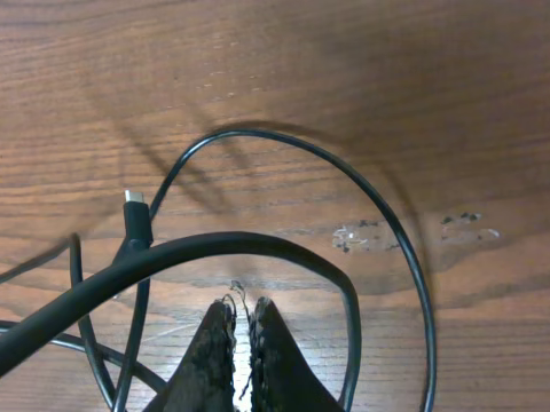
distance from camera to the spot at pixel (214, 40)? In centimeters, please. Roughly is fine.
22 cm
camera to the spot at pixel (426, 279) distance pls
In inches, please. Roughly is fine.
8 in
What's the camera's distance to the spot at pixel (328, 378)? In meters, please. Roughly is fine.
0.21 m
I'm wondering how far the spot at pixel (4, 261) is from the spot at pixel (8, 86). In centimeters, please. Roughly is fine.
12 cm
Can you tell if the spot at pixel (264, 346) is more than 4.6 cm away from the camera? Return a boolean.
true
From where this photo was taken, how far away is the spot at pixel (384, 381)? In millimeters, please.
205 mm
